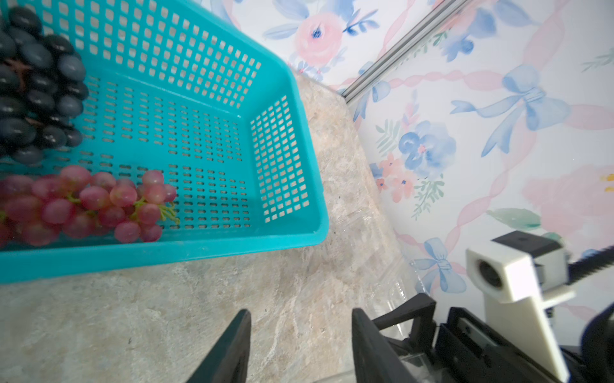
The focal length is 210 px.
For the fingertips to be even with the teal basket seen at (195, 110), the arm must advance 26.6 cm.
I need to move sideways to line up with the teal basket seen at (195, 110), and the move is 15.5 cm to the left.
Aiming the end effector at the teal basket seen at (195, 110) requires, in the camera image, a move up.
